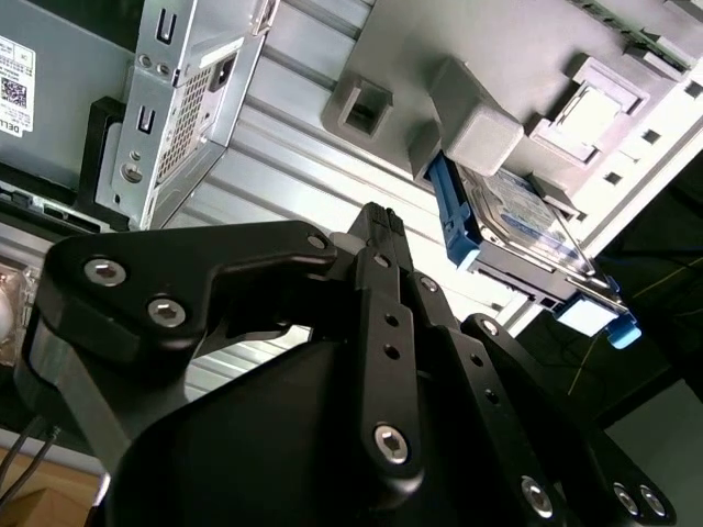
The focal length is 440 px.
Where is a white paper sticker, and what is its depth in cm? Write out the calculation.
Location: (18, 60)
Edges: (18, 44), (18, 136)
Size in pixels = 136 - 44 = 92 px
Actual size: about 4.1 cm
Depth = focal length * actual size / size in pixels = 440 * 4.1 / 92 = 19.6 cm
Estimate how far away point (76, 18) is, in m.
0.17
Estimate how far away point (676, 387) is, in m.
1.57
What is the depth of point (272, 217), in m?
0.40
